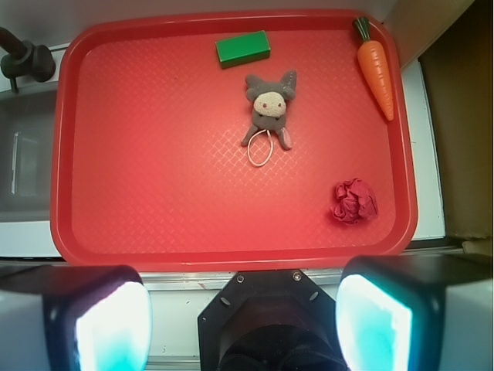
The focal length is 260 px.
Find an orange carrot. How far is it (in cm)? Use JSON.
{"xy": [376, 69], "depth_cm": 27.6}
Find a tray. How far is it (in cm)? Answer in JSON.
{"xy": [154, 178], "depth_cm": 29.3}
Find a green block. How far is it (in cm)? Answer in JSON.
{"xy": [242, 49], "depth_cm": 29.4}
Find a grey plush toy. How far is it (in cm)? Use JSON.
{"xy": [268, 108], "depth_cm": 26.2}
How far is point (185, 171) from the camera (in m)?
0.29
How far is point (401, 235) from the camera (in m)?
0.27
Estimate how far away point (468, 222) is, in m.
0.25
